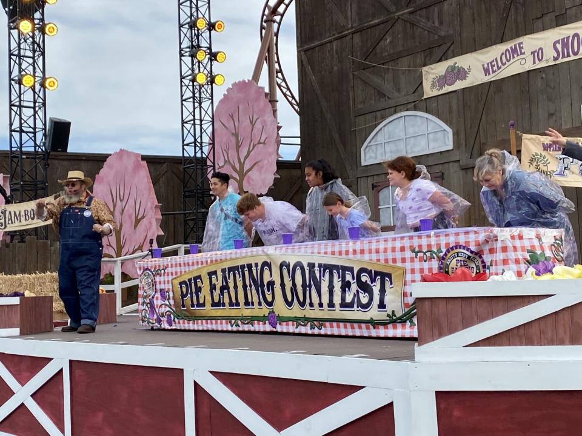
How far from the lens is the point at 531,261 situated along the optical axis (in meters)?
3.84

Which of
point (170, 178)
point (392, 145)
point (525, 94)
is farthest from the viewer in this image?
point (170, 178)

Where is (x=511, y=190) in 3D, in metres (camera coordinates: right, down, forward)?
(1.41, -0.18, 4.62)

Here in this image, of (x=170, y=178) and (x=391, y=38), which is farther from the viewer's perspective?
(x=170, y=178)

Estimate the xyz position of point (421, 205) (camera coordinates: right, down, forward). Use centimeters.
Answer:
(84, -8, 463)

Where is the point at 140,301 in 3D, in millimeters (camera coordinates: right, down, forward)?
(-1240, 686, 5922)

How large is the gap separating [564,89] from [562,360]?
24.8ft

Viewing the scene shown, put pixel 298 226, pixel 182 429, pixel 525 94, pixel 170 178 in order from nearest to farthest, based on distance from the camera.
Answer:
pixel 182 429, pixel 298 226, pixel 525 94, pixel 170 178

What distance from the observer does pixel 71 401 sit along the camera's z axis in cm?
434

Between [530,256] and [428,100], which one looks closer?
[530,256]

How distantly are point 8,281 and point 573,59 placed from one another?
7432 millimetres

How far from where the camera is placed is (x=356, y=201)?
5.31 m

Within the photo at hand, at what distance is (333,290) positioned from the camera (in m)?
4.33

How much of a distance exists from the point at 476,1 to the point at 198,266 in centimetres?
719

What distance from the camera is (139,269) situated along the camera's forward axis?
5.91 metres

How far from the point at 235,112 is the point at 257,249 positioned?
8900mm

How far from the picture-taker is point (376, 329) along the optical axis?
4.10 meters

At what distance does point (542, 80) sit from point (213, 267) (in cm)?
631

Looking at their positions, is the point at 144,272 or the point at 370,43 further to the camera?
the point at 370,43

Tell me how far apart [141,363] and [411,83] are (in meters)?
8.42

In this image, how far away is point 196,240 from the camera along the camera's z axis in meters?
14.2

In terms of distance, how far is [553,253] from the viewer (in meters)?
4.00

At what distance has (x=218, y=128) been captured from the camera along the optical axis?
13.7 meters
